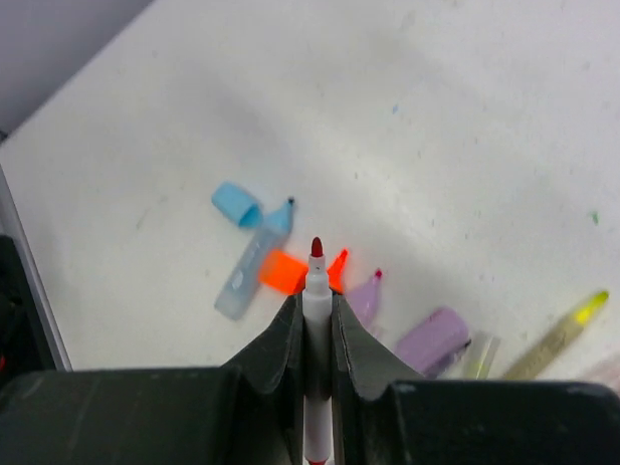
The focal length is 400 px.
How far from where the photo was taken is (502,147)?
0.273 metres

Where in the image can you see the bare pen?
(315, 280)

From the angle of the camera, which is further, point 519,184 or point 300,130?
point 300,130

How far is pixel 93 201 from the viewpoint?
403 mm

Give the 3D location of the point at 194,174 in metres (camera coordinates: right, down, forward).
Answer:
(-0.106, -0.053, 0.367)

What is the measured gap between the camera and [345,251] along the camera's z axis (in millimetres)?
277

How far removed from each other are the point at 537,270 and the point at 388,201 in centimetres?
10.8

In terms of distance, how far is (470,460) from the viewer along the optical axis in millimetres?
29

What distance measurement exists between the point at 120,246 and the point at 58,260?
0.253 ft

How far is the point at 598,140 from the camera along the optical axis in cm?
25.2

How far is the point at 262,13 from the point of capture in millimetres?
412

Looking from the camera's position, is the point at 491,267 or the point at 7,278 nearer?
the point at 491,267

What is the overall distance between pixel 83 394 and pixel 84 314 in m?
0.376

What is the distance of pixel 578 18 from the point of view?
11.27 inches

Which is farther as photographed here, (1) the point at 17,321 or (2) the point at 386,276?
(1) the point at 17,321

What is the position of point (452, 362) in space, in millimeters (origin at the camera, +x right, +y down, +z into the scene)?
(86, 78, 233)

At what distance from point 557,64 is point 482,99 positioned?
0.056 meters

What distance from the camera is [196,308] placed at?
1.037 ft
